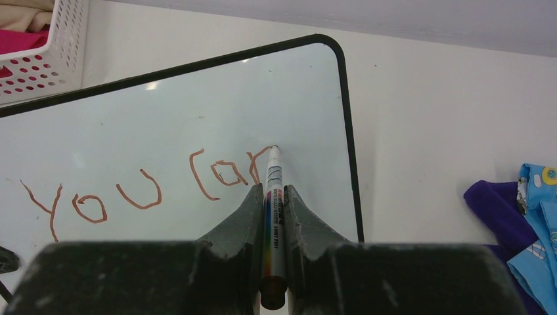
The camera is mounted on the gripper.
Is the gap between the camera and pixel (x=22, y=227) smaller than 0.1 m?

no

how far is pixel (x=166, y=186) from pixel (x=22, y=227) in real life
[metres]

roughly 0.113 m

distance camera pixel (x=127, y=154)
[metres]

Roughly 0.196 m from the viewpoint.

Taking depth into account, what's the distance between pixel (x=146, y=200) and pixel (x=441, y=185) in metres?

It comes to 0.331 m.

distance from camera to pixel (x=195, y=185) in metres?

0.207 m or so.

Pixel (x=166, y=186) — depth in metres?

0.207 m.

